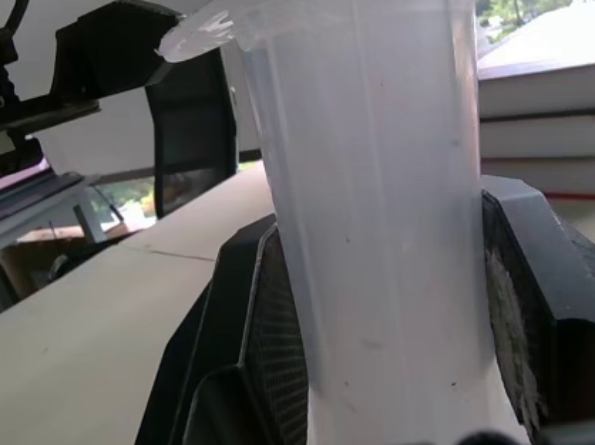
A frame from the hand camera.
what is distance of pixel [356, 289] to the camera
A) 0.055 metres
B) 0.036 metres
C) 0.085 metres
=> C
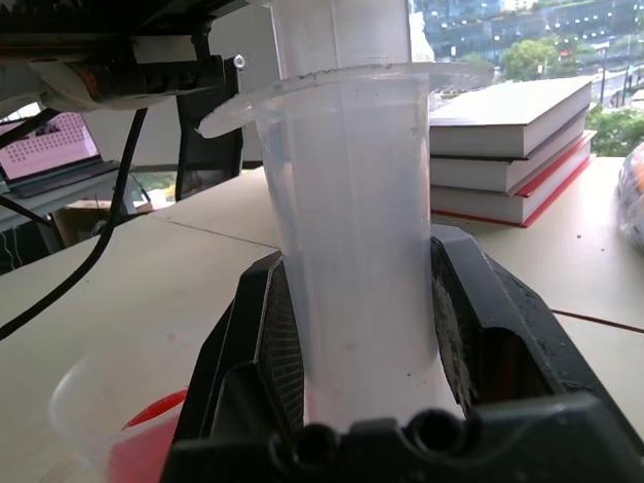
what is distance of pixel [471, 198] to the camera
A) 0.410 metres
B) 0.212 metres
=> A
